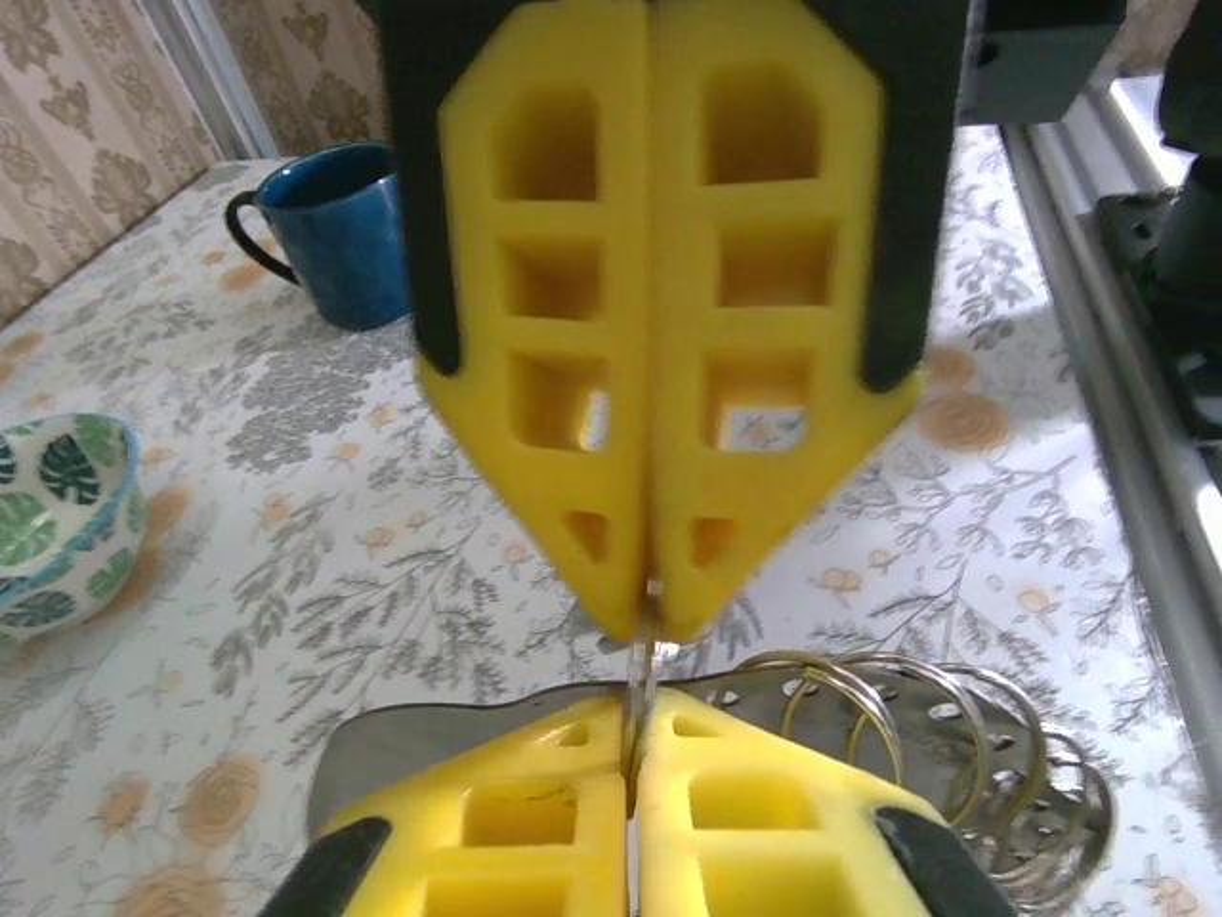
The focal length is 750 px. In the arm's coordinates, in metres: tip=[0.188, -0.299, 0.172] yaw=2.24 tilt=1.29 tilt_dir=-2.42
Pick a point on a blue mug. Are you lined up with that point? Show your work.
Blue mug: pixel (329, 205)
Spot straight below the gripper: (631, 732)
Error right in the picture: about -0.172 m
Error up in the picture: about 0.345 m
Picture right, in the arm's axes = (cos(yaw), sin(yaw)) = (cos(2.24), sin(2.24)) = (-0.620, 0.784)
Picture up, in the arm's axes = (-sin(yaw), cos(yaw)) = (-0.784, -0.620)
Move = error right * picture right + error up * picture up = -0.172 * (-0.620, 0.784) + 0.345 * (-0.784, -0.620) = (-0.164, -0.349) m
New position = tip + move = (0.188, -0.299) + (-0.164, -0.349) = (0.024, -0.648) m
Distance to move = sqrt((-0.164)^2 + (-0.349)^2) = 0.386 m
Lined up (within 0.02 m)? 0.386 >= 0.02, so no
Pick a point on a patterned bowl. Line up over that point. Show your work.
Patterned bowl: pixel (69, 491)
Spot straight below the gripper: (631, 732)
Error right in the picture: about -0.298 m
Error up in the picture: about 0.210 m
Picture right, in the arm's axes = (cos(yaw), sin(yaw)) = (cos(2.24), sin(2.24)) = (-0.620, 0.784)
Picture up, in the arm's axes = (-sin(yaw), cos(yaw)) = (-0.784, -0.620)
Move = error right * picture right + error up * picture up = -0.298 * (-0.620, 0.784) + 0.210 * (-0.784, -0.620) = (0.020, -0.364) m
New position = tip + move = (0.188, -0.299) + (0.020, -0.364) = (0.208, -0.663) m
Distance to move = sqrt(0.020^2 + (-0.364)^2) = 0.365 m
Already lined up (within 0.02 m)? 0.365 >= 0.02, so no
